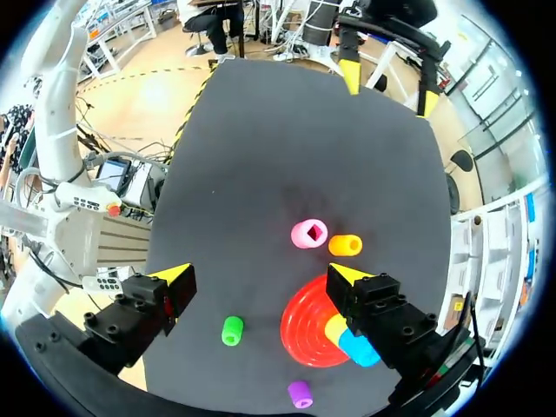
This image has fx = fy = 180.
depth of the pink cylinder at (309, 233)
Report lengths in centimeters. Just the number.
23.7
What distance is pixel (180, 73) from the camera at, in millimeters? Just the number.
1226
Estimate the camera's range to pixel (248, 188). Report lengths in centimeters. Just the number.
27.9
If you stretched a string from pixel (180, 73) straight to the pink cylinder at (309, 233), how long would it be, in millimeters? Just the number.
1790
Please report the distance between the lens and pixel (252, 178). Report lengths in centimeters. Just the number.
28.4
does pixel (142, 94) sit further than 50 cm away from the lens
Yes.
